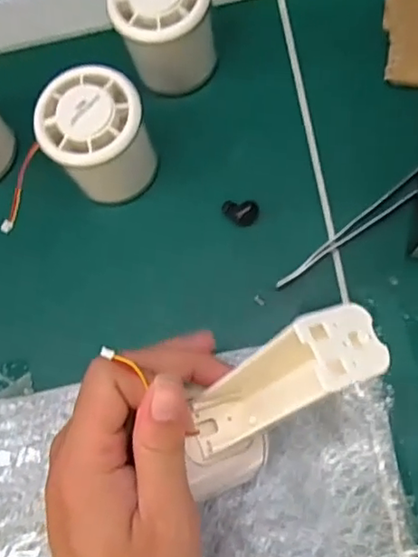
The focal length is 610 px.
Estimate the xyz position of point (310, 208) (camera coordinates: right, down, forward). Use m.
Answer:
(0.060, -0.041, 0.364)

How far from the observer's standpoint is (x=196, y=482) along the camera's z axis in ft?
0.863

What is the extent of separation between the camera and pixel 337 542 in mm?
305

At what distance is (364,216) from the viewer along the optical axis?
353mm

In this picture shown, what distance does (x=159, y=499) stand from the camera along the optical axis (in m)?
0.240

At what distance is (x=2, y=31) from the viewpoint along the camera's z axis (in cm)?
44.9

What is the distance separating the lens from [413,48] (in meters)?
0.364

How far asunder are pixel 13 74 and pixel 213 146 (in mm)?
128

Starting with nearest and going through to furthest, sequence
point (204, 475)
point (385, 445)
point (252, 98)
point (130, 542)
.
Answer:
1. point (130, 542)
2. point (204, 475)
3. point (385, 445)
4. point (252, 98)

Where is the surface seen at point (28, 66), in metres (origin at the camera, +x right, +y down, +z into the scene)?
(-0.110, -0.129, 0.384)

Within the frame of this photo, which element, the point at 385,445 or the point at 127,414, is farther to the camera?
the point at 385,445

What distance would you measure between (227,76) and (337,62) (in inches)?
2.68

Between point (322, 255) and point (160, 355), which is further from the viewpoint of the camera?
point (322, 255)

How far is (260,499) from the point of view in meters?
0.318

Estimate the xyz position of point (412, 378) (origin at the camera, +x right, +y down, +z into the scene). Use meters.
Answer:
(0.111, 0.055, 0.328)

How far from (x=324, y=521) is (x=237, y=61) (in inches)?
11.04

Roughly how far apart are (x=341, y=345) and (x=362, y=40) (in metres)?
0.258

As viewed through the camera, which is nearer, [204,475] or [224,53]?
[204,475]

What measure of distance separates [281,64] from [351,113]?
56mm

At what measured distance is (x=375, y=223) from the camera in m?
0.350

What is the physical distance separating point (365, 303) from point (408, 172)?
0.265ft

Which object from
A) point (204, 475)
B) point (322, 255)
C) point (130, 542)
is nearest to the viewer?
point (130, 542)

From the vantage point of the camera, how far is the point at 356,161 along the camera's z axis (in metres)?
0.366
